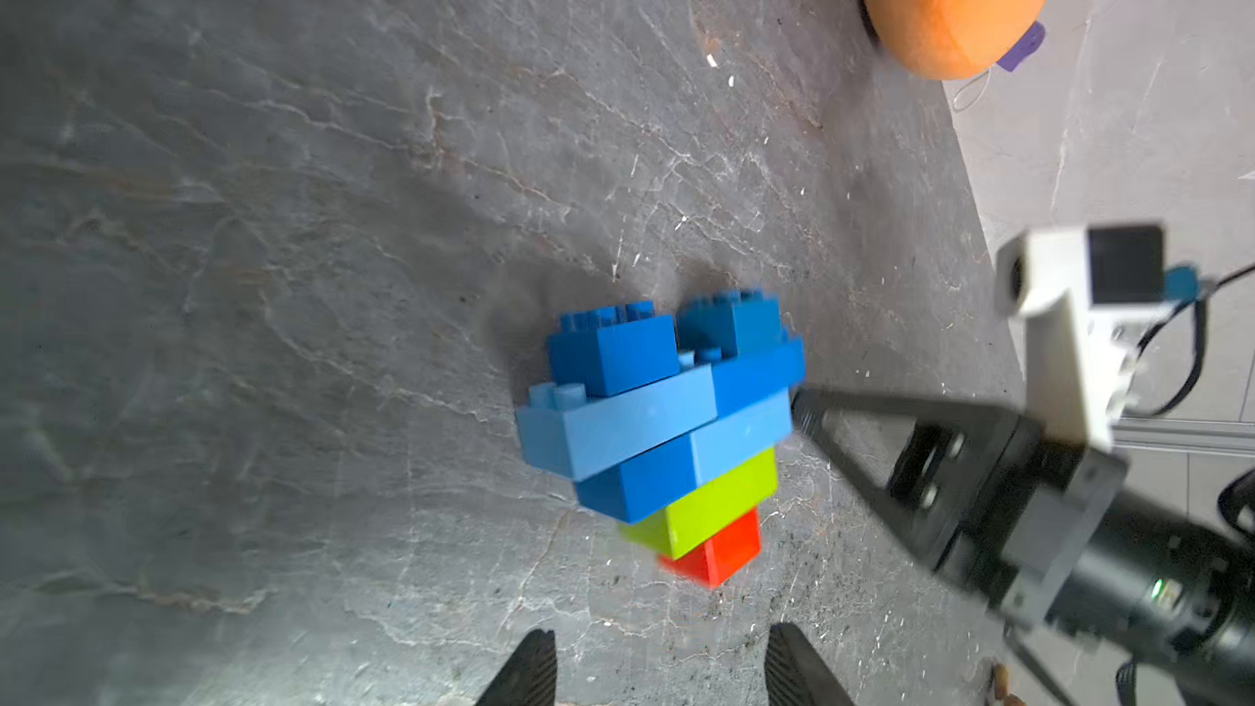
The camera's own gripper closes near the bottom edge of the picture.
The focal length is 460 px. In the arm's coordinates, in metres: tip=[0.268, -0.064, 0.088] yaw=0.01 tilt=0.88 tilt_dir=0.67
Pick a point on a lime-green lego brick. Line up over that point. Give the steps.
Lime-green lego brick: at (684, 525)
Where the gripper would land: (498, 568)
Gap right in the image ≈ 0.055 m
Gap up in the image ≈ 0.008 m
Image right, in the arm's axes = (cos(yaw), sin(yaw)) = (cos(0.01), sin(0.01)) = (1.000, 0.010)
Image up, in the arm's axes = (-sin(yaw), cos(yaw)) = (-0.010, 1.000)
Move = gap right × image right + gap up × image up = 0.055 × (1.000, 0.010) + 0.008 × (-0.010, 1.000) = (0.055, 0.009) m
Goal = tip + move = (0.268, -0.064) + (0.055, 0.009) = (0.323, -0.055) m
Distance to move = √(0.055² + 0.009²) = 0.056 m
Lined up before the move (within 0.02 m)? 0.056 ≥ 0.02, so no
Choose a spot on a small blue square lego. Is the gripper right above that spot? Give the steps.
Small blue square lego: at (615, 347)
Where the gripper would land: (498, 568)
Gap right in the image ≈ 0.021 m
Gap up in the image ≈ 0.066 m
Image right, in the arm's axes = (cos(yaw), sin(yaw)) = (cos(0.01), sin(0.01)) = (1.000, 0.010)
Image up, in the arm's axes = (-sin(yaw), cos(yaw)) = (-0.010, 1.000)
Move = gap right × image right + gap up × image up = 0.021 × (1.000, 0.010) + 0.066 × (-0.010, 1.000) = (0.020, 0.066) m
Goal = tip + move = (0.268, -0.064) + (0.020, 0.066) = (0.288, 0.002) m
Distance to move = √(0.020² + 0.066²) = 0.069 m
Lined up (within 0.02 m)? 0.069 ≥ 0.02, so no
